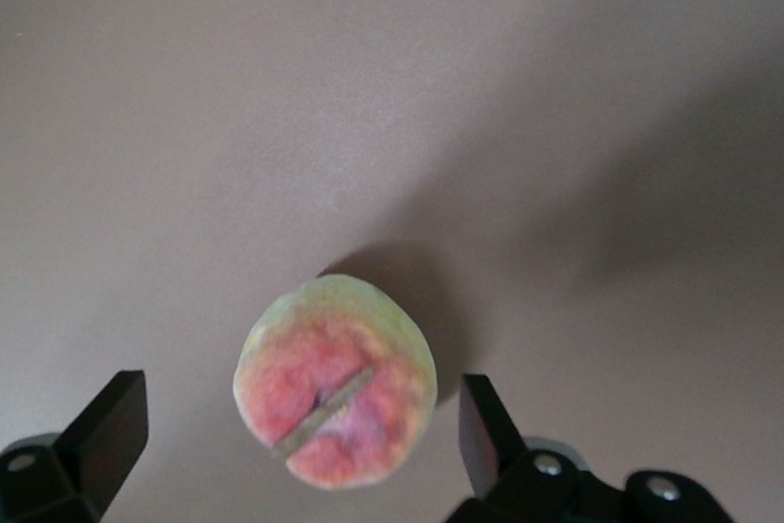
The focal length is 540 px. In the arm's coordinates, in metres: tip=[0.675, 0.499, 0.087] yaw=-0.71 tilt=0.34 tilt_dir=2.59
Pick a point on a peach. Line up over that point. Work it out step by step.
Peach: at (335, 376)
Spot straight below the gripper: (339, 346)
Gap right in the picture: about -0.001 m
Gap up in the picture: about -0.011 m
Picture right, in the arm's axes = (cos(yaw), sin(yaw)) = (cos(-0.71), sin(-0.71)) = (0.758, -0.652)
Picture up, in the arm's axes = (-sin(yaw), cos(yaw)) = (0.652, 0.758)
Move = gap right * picture right + gap up * picture up = -0.001 * (0.758, -0.652) + (-0.011) * (0.652, 0.758) = (-0.008, -0.008) m
Target = tip + move = (0.675, 0.499) + (-0.008, -0.008) = (0.667, 0.491) m
Length of the move = sqrt((-0.008)^2 + (-0.008)^2) = 0.011 m
Lined up already (within 0.02 m)? 0.011 < 0.02, so yes
